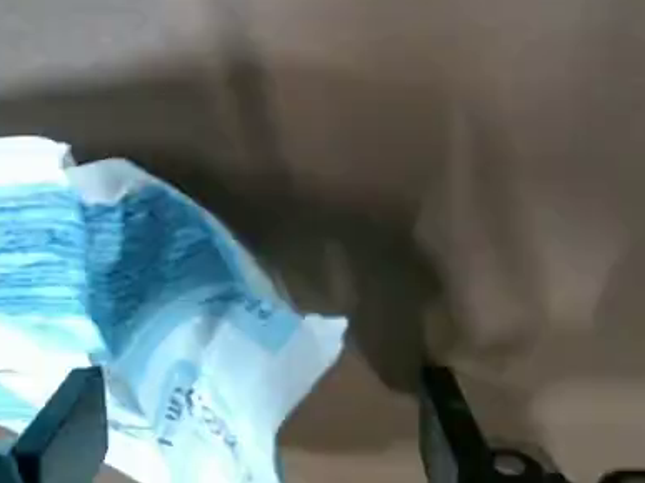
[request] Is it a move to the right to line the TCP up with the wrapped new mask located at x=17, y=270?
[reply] no
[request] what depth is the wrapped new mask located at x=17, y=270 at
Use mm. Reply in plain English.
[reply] Estimated at 129 millimetres.
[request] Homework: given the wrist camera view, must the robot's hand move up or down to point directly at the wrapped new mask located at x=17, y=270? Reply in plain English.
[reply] Needs to go up.
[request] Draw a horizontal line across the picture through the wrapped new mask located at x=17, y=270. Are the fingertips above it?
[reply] No.
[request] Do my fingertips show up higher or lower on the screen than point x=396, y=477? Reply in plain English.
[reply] In the photo, the fingertips appear higher than point x=396, y=477.
